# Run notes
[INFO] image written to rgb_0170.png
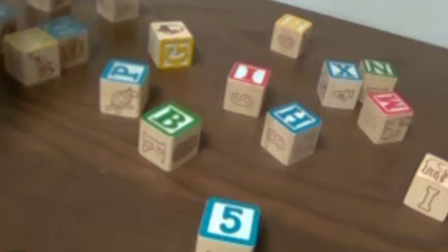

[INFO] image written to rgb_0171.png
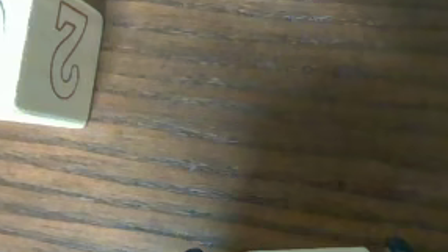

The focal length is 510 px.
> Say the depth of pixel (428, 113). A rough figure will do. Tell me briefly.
Looking through the camera, pixel (428, 113) is about 11 centimeters away.
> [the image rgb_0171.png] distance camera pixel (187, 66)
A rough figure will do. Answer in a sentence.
Seen from the camera, pixel (187, 66) lies at a depth of 12 centimeters.
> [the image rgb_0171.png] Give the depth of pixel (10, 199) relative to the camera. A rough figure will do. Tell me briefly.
The camera is separated from pixel (10, 199) by 13 centimeters.
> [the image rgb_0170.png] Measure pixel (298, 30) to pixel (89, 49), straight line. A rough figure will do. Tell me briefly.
The distance separating pixel (298, 30) and pixel (89, 49) is roughly 19 centimeters.
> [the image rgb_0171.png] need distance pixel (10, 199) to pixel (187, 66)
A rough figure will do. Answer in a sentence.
Taking depth into account, pixel (10, 199) and pixel (187, 66) are 5 centimeters apart.
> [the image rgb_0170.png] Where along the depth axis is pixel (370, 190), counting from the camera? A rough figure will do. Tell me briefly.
Judging by eye, pixel (370, 190) is 36 centimeters from the camera.
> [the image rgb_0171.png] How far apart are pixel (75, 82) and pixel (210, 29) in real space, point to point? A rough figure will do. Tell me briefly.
Going straight from pixel (75, 82) to pixel (210, 29) covers 3 centimeters.
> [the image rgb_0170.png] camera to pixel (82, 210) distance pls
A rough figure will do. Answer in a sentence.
Relative to the camera, pixel (82, 210) sits at a depth of 31 centimeters.
